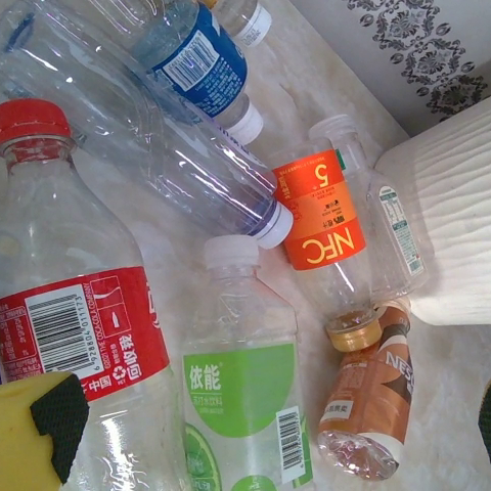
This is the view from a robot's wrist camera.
As viewed by the camera, the gripper fingers sit, relative to the brown-labelled bottle seen at 372,394, on the left.
For the red-labelled bottle seen at 71,327 versus the blue-labelled bottle seen at 188,61 in the camera frame, the vertical direction is down.
compared to the green-labelled bottle seen at 239,394, the brown-labelled bottle seen at 372,394 is more to the right in this shot.
The horizontal direction the red-labelled bottle seen at 71,327 must move in the image to reach the green-labelled bottle seen at 239,394 is right.
